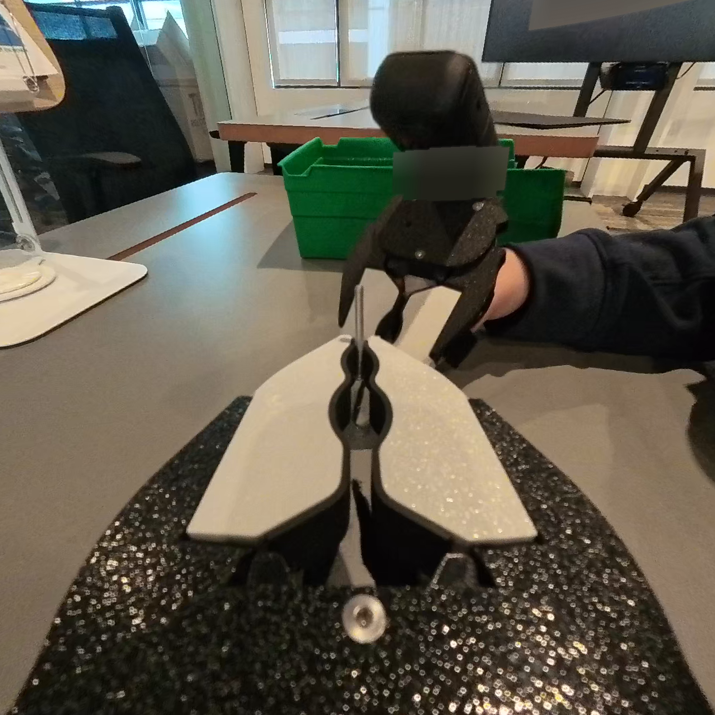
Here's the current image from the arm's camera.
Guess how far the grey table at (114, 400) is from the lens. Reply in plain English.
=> From the viewpoint of this photo, the grey table at (114, 400) is 24.5 cm away.
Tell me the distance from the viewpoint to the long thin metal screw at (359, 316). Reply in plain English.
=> The long thin metal screw at (359, 316) is at a depth of 13.0 cm.
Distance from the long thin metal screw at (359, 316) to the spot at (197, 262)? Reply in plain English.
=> Taking depth into account, the spot at (197, 262) and the long thin metal screw at (359, 316) are 37.2 cm apart.
